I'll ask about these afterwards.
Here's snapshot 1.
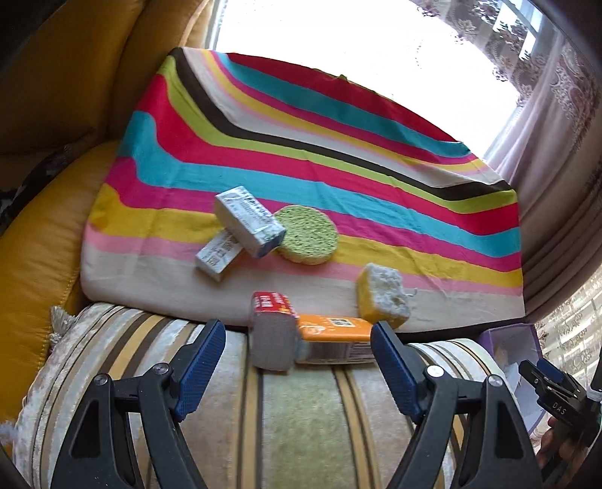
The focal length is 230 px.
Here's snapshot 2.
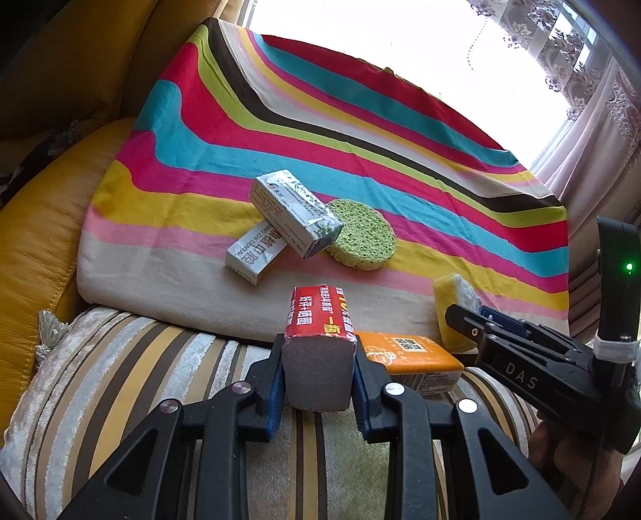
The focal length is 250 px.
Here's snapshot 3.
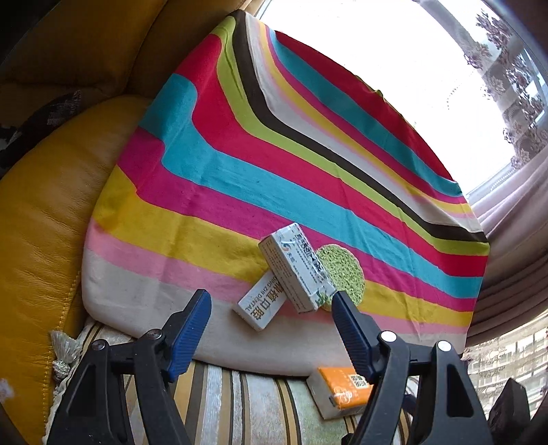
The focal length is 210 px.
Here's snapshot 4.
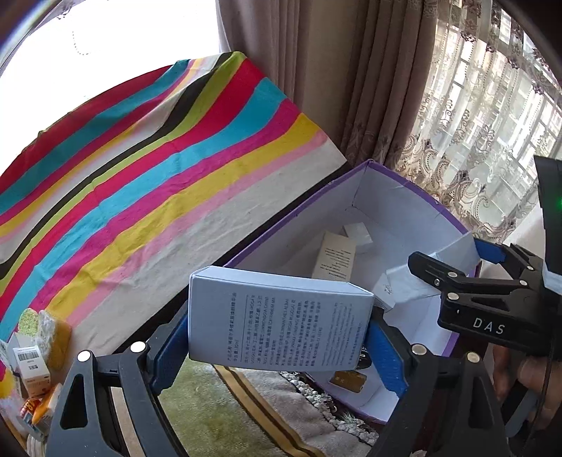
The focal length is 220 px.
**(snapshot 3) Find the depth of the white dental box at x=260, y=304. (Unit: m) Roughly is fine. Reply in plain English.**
It's about 0.17 m away.

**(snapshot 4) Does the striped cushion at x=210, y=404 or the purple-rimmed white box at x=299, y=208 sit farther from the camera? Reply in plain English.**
The farther one is the purple-rimmed white box.

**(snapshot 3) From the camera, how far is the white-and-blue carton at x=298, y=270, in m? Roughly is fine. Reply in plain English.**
Its depth is about 0.17 m.

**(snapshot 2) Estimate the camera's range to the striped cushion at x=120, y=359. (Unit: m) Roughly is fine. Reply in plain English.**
Looks like 0.09 m.

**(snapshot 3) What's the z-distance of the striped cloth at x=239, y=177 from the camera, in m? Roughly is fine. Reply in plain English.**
Looks like 0.24 m.

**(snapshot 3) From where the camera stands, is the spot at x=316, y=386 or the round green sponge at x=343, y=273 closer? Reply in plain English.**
Closer: the spot at x=316, y=386

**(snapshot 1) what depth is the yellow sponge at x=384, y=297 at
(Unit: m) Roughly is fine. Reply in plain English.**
0.21 m, roughly.

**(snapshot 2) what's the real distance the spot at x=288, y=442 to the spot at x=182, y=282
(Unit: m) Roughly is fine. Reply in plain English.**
Around 0.13 m, point to point.

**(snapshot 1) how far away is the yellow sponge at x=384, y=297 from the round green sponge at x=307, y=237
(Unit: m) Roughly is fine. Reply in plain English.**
I get 0.10 m.

